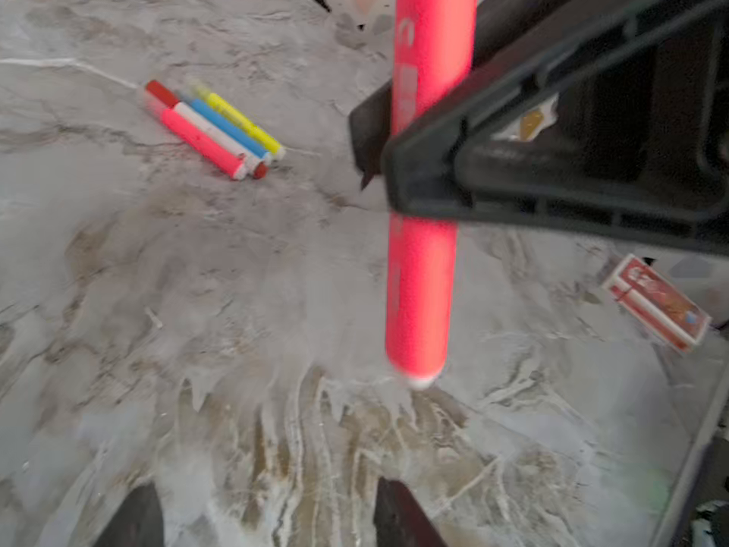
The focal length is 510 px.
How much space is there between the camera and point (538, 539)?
14.45 inches

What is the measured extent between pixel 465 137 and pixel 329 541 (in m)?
0.26

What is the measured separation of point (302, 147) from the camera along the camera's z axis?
0.51m

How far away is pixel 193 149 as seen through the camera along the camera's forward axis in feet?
1.46

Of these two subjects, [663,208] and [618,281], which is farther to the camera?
[618,281]

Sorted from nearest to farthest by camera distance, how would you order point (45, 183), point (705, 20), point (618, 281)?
1. point (705, 20)
2. point (45, 183)
3. point (618, 281)

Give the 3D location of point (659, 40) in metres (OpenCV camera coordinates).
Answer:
(0.057, -0.043, 0.109)

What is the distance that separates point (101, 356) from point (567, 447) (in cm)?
33.8

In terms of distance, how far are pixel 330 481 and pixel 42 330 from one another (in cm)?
19.8

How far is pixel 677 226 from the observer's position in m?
0.12

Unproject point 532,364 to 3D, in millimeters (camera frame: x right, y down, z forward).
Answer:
(132, 67, 461)

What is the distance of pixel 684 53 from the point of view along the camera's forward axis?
0.11 m

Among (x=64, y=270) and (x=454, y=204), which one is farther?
(x=64, y=270)

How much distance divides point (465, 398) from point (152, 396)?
0.743 feet

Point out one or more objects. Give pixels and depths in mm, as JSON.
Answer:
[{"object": "pink pen", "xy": [432, 63], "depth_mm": 102}]

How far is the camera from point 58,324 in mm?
301

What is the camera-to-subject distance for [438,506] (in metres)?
0.35

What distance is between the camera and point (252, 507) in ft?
0.97
